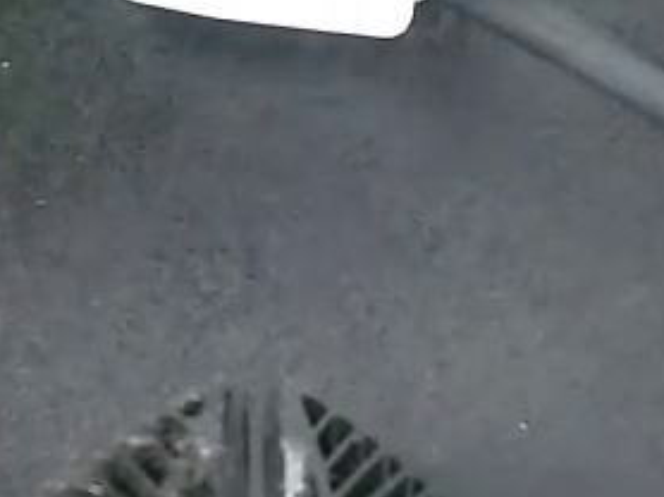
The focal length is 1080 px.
Input: Estimate depth: pixel (x=540, y=488).
Output: The camera is separated from pixel (x=540, y=488) by 22.6 cm.
Input: Give me the depth of pixel (x=321, y=216).
Output: Pixel (x=321, y=216) appears at a camera distance of 20.5 cm.
Input: Depth to pixel (x=134, y=280), please.
Output: The camera depth at pixel (x=134, y=280) is 21.0 cm.
Input: Would pixel (x=540, y=60) be more than 47 cm from the camera in this shot? (Y/N)
Output: N
Input: For this image, determine the depth of pixel (x=605, y=443).
Output: From the lens, pixel (x=605, y=443) is about 22.1 cm away.
Input: distance from camera to pixel (x=32, y=405)?
Output: The estimated depth of pixel (x=32, y=405) from the camera is 22.1 cm.
Input: does pixel (x=392, y=166) sit further than 10 cm away from the lens
(Y/N)
Output: Y
